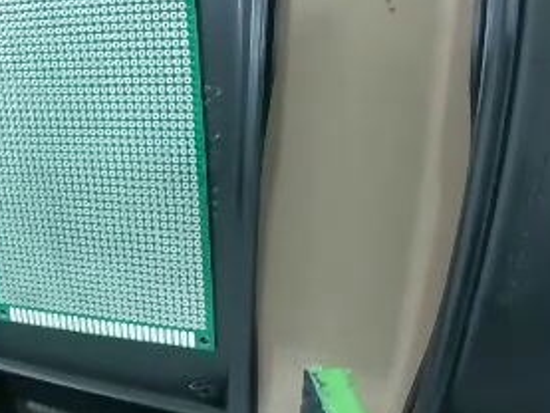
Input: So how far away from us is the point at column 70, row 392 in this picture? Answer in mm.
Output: 232 mm.
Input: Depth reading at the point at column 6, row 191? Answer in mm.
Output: 215 mm.
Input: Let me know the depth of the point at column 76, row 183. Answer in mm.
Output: 209 mm.
